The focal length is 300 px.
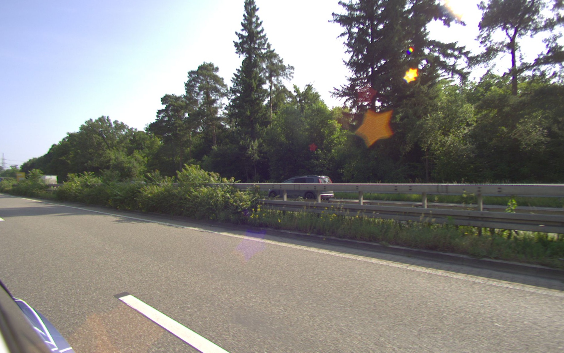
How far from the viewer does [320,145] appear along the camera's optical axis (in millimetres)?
38877

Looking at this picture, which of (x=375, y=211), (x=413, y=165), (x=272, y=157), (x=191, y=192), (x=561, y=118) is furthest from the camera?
(x=272, y=157)

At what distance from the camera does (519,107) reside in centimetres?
2244

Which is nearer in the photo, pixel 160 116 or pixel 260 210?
pixel 260 210

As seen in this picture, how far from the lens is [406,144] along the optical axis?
3501cm

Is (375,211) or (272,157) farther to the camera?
(272,157)

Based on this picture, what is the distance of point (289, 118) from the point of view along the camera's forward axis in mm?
38582

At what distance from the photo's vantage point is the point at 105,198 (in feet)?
55.1

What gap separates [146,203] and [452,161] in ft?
87.0

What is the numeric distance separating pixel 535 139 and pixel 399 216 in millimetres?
26449

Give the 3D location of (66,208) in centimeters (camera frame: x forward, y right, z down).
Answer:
(1785, -1318, 188)

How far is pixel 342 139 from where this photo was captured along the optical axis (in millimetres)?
37535

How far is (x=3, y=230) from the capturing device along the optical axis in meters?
9.23

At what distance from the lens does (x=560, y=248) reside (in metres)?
5.00

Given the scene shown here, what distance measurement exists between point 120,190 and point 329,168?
84.0 ft

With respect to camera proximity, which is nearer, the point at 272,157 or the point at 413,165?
the point at 413,165

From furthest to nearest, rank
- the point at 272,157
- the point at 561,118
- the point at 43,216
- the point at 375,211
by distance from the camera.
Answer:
the point at 272,157 → the point at 561,118 → the point at 43,216 → the point at 375,211

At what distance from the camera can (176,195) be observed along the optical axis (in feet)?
38.2

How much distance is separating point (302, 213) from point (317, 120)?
3124cm

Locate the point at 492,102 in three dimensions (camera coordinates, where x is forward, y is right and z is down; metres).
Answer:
(24.96, 17.48, -6.01)

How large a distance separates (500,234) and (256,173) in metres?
46.9

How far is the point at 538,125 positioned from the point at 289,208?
27080mm

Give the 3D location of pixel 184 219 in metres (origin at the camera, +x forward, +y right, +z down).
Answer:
(11.18, -3.72, 1.60)
